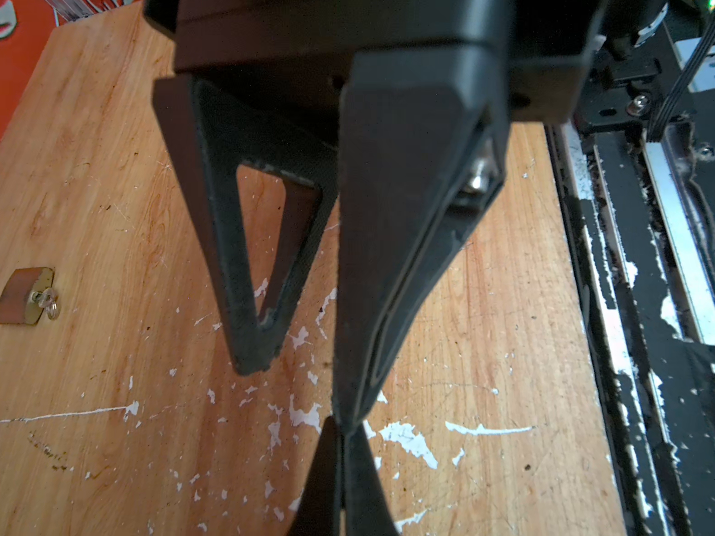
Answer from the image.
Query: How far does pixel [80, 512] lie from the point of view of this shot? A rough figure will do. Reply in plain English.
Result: In camera coordinates, pixel [80, 512] has a depth of 24 centimeters.
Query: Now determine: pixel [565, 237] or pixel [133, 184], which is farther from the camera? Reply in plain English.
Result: Between pixel [565, 237] and pixel [133, 184], the one lying at greater depth is pixel [133, 184].
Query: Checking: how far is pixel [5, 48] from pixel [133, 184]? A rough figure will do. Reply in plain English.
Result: From pixel [5, 48] to pixel [133, 184] it is 40 centimeters.
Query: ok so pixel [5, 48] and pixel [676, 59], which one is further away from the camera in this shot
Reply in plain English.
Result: Comparing pixel [676, 59] and pixel [5, 48], the more distant object is pixel [5, 48].
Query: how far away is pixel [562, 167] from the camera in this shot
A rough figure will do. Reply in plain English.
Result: Looking through the camera, pixel [562, 167] is about 25 centimeters away.
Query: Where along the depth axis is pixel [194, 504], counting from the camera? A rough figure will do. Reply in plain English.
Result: Seen from the camera, pixel [194, 504] lies at a depth of 23 centimeters.
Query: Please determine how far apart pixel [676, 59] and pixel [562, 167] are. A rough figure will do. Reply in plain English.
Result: The vector from pixel [676, 59] to pixel [562, 167] has a length of 12 centimeters.
